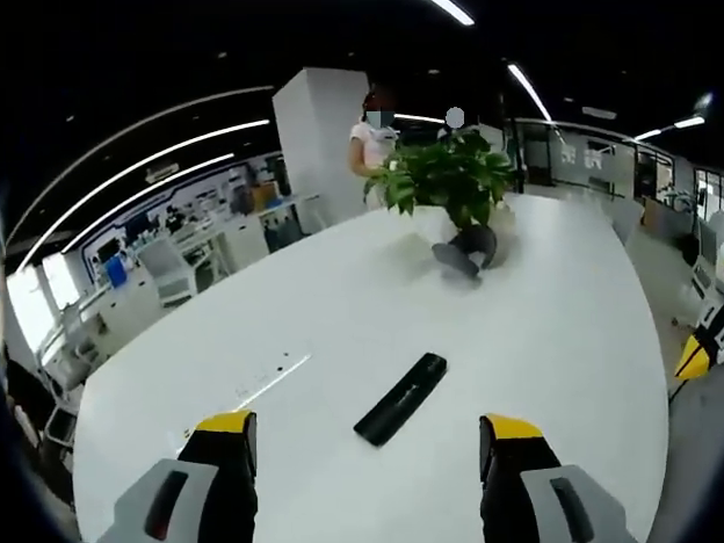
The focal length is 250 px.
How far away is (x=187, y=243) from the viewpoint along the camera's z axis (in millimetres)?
2108

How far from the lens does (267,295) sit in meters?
0.60

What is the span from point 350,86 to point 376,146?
6.729 ft

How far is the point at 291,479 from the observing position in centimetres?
18.8

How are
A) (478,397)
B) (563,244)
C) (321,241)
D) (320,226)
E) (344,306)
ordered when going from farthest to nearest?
1. (320,226)
2. (321,241)
3. (563,244)
4. (344,306)
5. (478,397)

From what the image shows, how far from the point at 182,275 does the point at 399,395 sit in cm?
178.3

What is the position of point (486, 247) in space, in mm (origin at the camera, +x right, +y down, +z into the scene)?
(285, -59, 510)

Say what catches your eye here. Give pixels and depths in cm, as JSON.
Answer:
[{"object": "person", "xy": [373, 140], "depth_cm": 123.9}, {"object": "plant", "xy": [448, 185], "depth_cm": 49.6}, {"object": "white desk", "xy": [544, 332], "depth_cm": 30.0}, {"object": "black remote", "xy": [399, 398], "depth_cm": 26.1}]

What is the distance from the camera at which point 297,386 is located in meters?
0.32

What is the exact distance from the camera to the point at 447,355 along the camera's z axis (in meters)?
0.32

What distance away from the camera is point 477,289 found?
0.44 metres

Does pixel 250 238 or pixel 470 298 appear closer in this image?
pixel 470 298

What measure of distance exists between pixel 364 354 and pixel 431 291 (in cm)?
19.5

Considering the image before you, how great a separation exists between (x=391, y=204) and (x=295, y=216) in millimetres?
3106

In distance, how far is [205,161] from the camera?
155.68 inches

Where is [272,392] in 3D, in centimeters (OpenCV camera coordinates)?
(-13.5, 17.5, 31.2)

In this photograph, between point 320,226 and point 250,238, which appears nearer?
point 250,238

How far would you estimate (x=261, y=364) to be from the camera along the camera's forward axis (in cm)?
37.1
